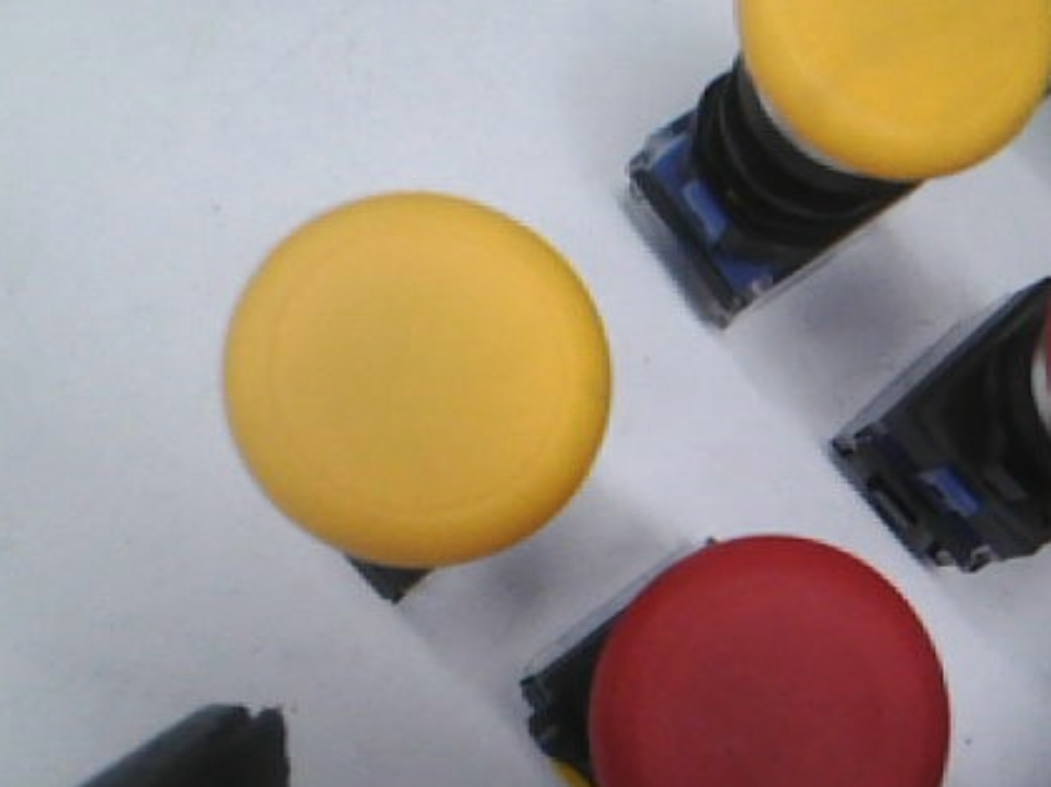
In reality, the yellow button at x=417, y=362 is 0.04 m wide.
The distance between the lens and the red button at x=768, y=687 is 0.13 m.
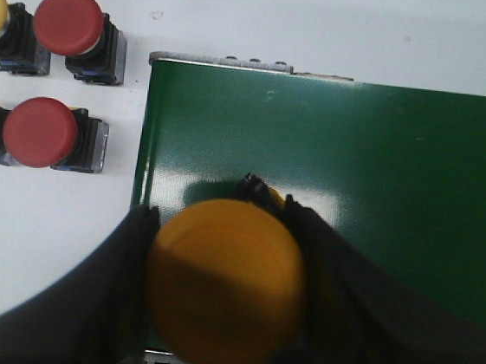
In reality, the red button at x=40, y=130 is 0.04 m wide.
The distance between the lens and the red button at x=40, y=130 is 0.23 m.
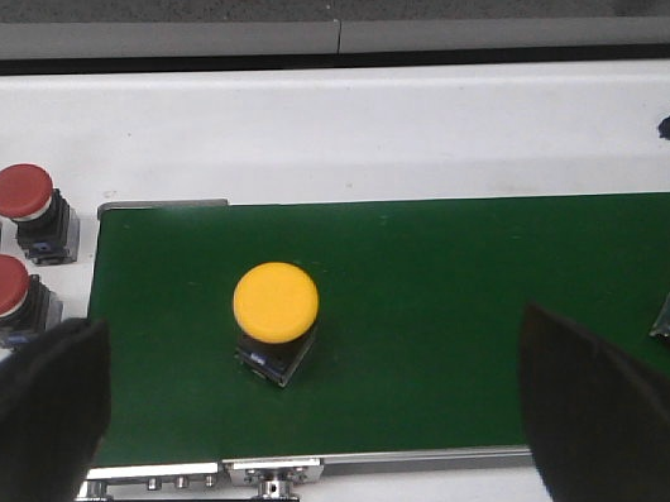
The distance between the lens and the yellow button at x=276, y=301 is 0.29 m.
